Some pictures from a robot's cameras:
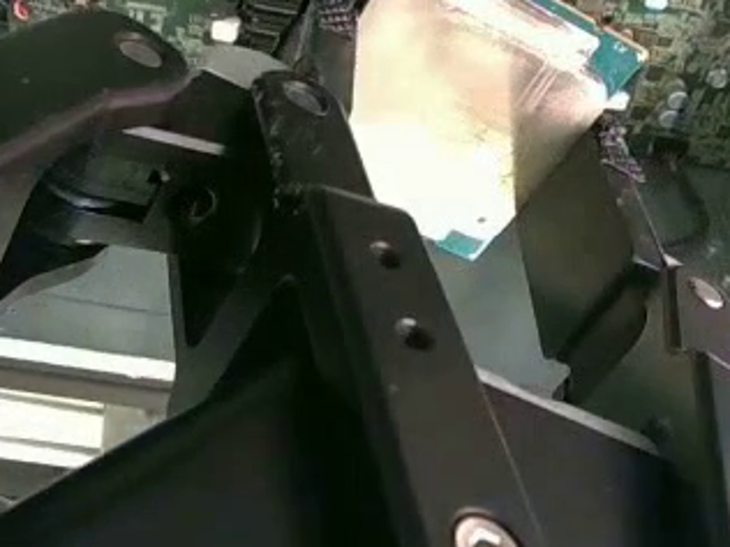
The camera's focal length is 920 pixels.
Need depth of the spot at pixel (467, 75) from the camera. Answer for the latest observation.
around 0.137 meters
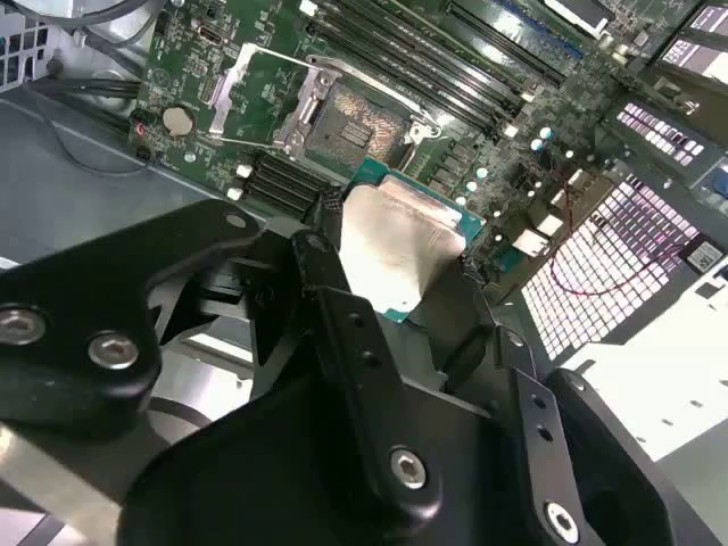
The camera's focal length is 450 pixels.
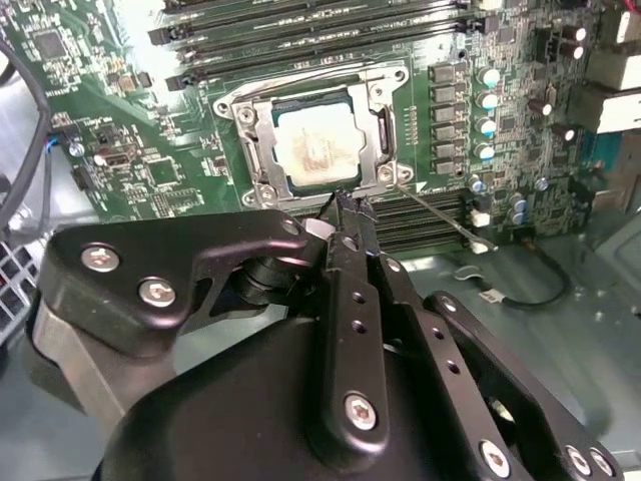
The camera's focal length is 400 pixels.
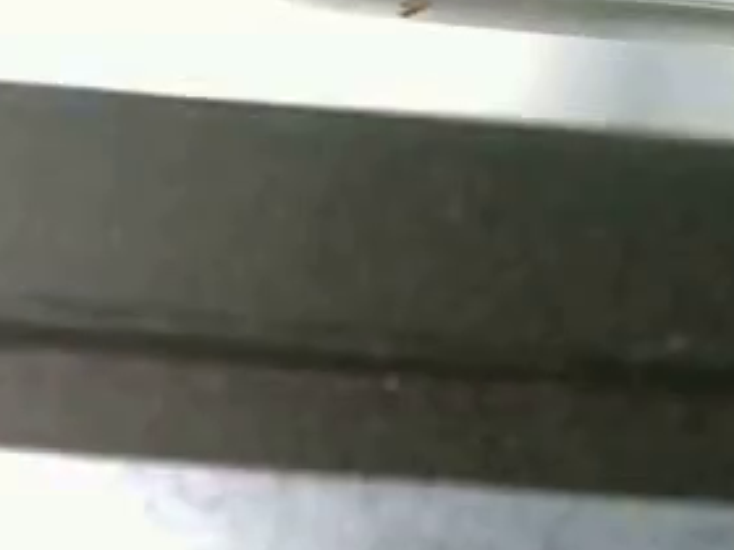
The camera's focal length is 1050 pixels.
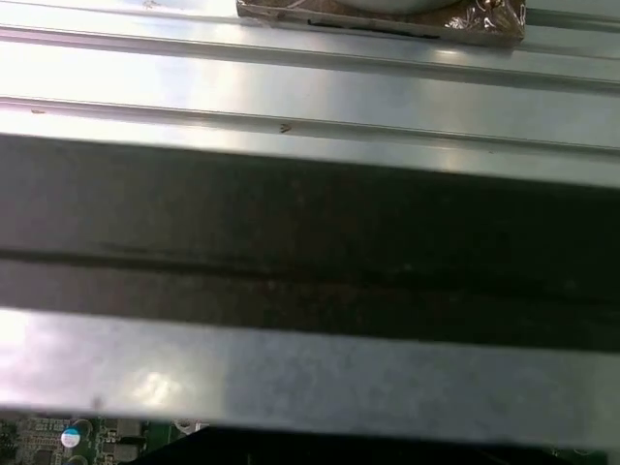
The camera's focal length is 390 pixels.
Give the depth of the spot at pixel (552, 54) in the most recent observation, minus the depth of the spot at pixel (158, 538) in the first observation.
0.153 meters
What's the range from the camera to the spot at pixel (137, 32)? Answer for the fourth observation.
around 0.219 meters
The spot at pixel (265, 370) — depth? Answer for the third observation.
around 0.070 meters
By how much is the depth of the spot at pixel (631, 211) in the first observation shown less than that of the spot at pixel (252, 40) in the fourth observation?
0.089 meters
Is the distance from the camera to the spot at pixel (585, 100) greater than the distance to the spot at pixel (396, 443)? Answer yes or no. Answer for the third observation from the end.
yes
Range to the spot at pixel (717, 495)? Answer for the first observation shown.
around 0.081 meters
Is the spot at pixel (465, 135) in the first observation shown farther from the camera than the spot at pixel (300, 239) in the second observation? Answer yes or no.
yes
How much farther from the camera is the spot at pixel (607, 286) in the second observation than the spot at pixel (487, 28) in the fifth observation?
0.061 meters
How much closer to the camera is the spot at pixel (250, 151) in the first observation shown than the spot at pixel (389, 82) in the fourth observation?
0.108 meters
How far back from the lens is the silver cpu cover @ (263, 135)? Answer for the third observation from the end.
around 0.212 meters
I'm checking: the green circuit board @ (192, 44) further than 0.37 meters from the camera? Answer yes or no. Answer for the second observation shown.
no
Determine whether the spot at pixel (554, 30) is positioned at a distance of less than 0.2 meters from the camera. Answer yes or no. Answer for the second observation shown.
no
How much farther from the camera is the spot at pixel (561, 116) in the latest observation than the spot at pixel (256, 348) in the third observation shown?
0.141 meters
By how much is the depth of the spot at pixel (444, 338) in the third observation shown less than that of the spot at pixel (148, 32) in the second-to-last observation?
0.126 meters
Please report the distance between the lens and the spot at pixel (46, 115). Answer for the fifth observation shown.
around 0.204 meters
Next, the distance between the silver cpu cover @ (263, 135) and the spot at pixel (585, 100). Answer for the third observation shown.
around 0.166 meters
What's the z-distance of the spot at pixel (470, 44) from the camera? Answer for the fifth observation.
around 0.216 meters
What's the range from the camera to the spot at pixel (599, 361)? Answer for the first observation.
around 0.116 meters
